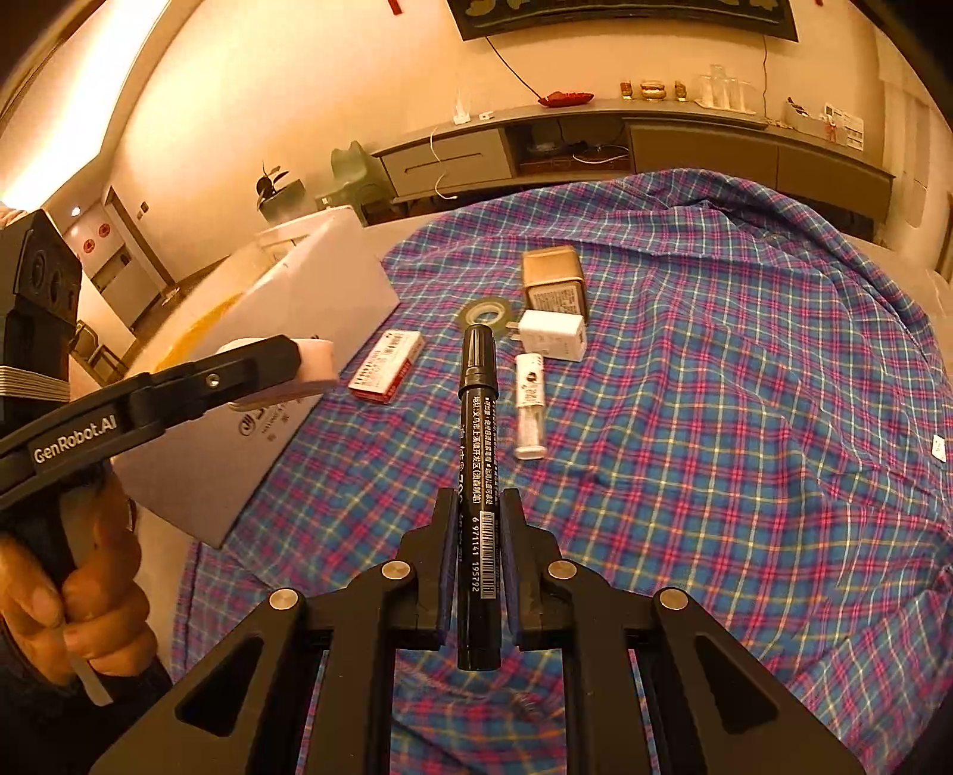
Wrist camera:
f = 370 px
nearer the camera, the small white tube at (530, 406) or the black marker at (477, 453): The black marker.
width of the black marker at (477, 453) in scene: 1.3 centimeters.
